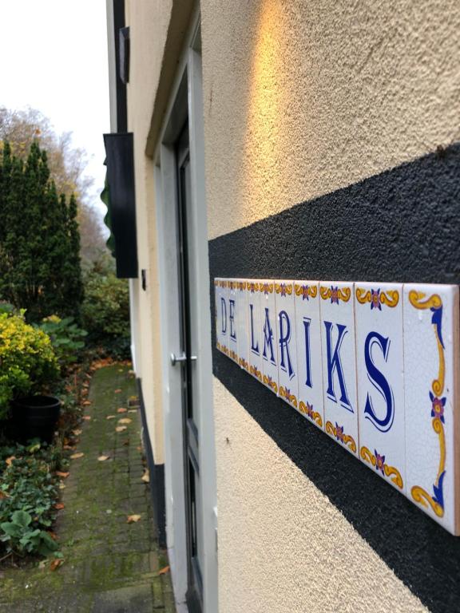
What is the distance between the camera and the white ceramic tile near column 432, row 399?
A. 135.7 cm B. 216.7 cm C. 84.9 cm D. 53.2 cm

D

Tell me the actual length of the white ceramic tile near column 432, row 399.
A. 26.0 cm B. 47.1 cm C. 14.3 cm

C

